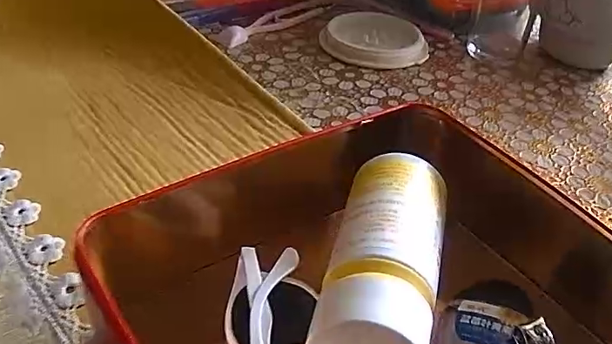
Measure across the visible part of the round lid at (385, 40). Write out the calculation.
Real span ≈ 8.3 cm
Edge pixels: (319, 40), (426, 40)
Apparent span = 426 − 319 = 107 px
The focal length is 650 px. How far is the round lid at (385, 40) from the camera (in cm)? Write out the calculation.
Distance from the camera = focal length × real span / apparent span = 650 × 8.3 / 107 = 50.4 cm
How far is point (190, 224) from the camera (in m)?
0.269
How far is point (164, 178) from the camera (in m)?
0.355
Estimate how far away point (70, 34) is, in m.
0.459
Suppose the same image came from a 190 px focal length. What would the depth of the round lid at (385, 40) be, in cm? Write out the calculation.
Distance from the camera = focal length × real span / apparent span = 190 × 8.3 / 107 = 14.7 cm
